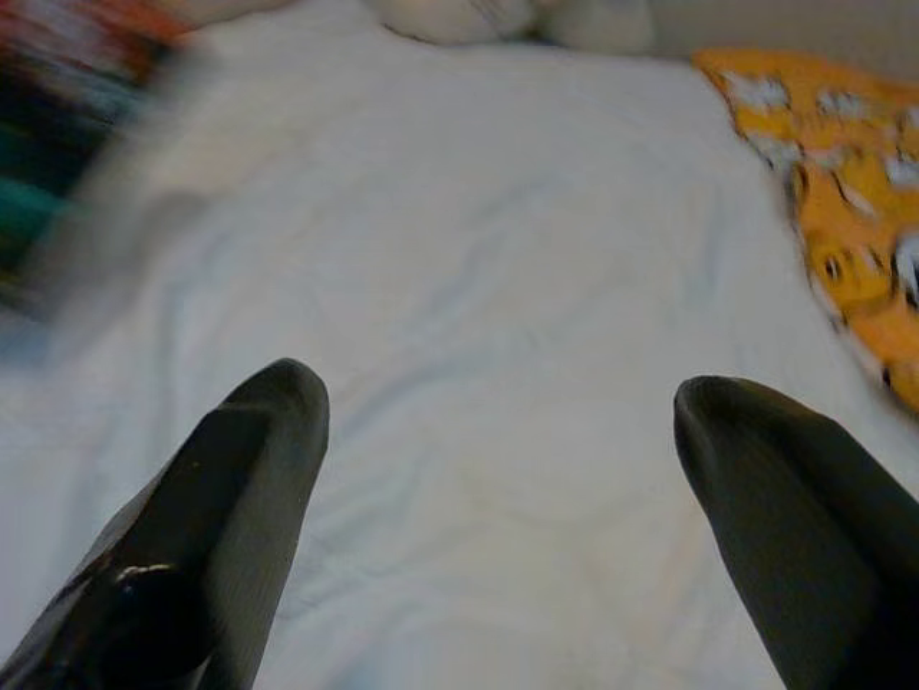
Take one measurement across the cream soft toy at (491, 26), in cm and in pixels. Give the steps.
True size ≈ 44.4 cm
Edge pixels: (388, 26), (652, 26)
Size in the image = 652 - 388 = 264 px
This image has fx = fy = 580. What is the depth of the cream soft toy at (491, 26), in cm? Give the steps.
Depth = focal length · true size / size in the image = 580 · 44.4 / 264 = 97.5 cm
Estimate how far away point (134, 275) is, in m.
0.341
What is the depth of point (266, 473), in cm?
7.0
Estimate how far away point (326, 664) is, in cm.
18.8
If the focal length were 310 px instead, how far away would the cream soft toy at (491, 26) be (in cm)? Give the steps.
Depth = focal length · true size / size in the image = 310 · 44.4 / 264 = 52.1 cm
